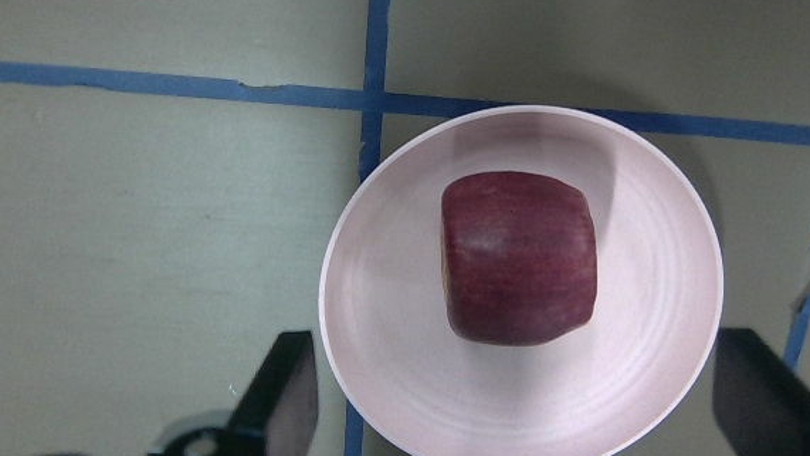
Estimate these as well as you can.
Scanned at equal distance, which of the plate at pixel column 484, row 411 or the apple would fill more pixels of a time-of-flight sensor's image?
The plate.
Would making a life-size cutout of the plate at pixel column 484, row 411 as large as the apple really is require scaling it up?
No.
